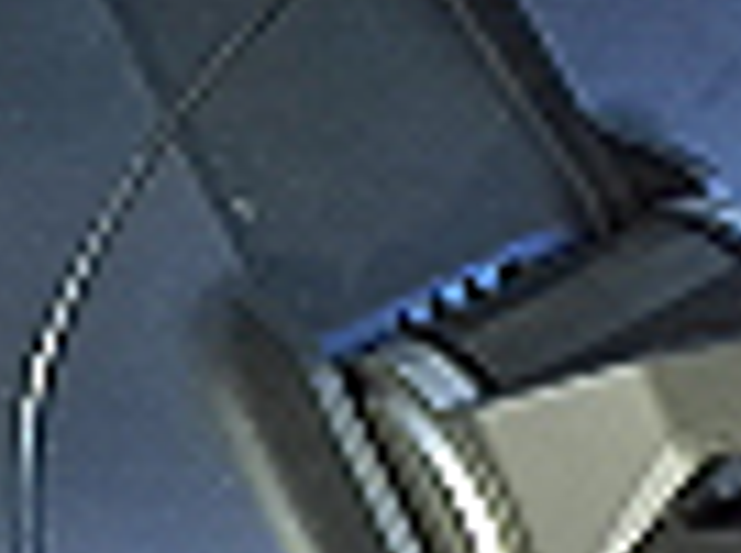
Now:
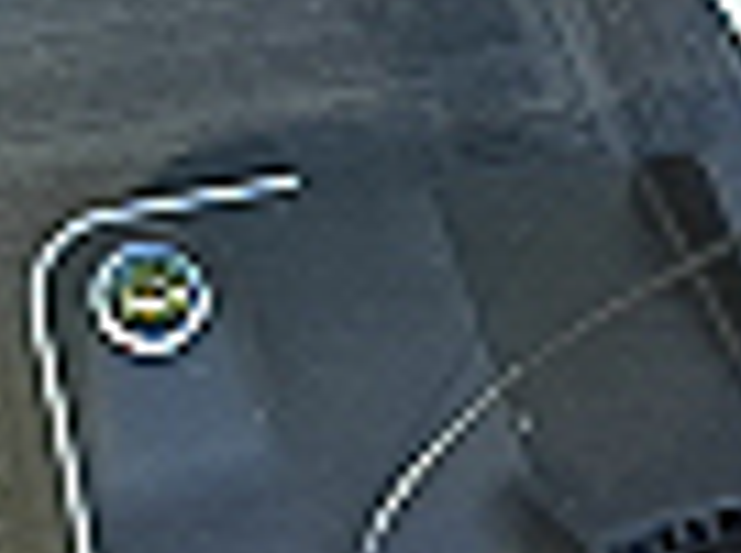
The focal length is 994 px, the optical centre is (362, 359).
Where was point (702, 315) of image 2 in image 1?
[461, 41]
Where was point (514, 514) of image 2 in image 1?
[226, 322]
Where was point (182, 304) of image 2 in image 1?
out of view
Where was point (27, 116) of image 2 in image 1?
out of view
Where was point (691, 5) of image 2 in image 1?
out of view
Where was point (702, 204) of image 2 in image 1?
out of view
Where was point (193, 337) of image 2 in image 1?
out of view
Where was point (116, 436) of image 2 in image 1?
out of view
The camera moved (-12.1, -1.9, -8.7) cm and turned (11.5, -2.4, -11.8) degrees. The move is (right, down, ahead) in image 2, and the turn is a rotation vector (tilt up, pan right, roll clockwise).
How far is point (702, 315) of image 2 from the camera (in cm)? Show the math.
In image 1: (461, 41)
Lens distortion: small
Corrected for the turn = (461, 41) rotated by (-11.5, 2.4, 11.8) degrees = (539, 278)
Disparity in x = 539 - 702 = -163 px
Pixels from centre = 539 - 362 = 177 px
Depth = (focal length * move right - pixels from centre * move ahead) / disparity = (994 * (-12.1) - 177 * (-8.7)) / (-163) = (-12027.4 - (-1539.9)) / (-163) = -10487.5 / (-163) = 64.3 cm
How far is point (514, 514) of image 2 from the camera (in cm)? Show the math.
In image 1: (226, 322)
Lens distortion: small
Corrected for the turn = (226, 322) rotated by (-11.5, 2.4, 11.8) degrees = (257, 498)
Disparity in x = 257 - 514 = -257 px
Pixels from centre = 257 - 362 = -105 px
Depth = (focal length * move right - pixels from centre * move ahead) / disparity = (994 * (-12.1) - (-105) * (-8.7)) / (-257) = (-12027.4 - 913.5) / (-257) = -12940.9 / (-257) = 50.4 cm
